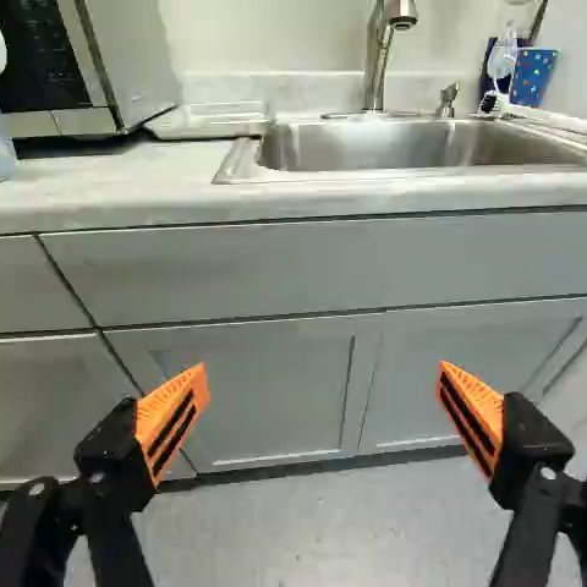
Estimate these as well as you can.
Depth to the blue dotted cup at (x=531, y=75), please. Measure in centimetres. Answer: 66.0 centimetres.
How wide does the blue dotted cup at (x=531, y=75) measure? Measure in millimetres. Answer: 82 millimetres.
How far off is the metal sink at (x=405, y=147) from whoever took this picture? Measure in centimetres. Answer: 75.0 centimetres.
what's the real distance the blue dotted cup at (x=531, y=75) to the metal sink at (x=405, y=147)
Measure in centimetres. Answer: 31.2 centimetres.
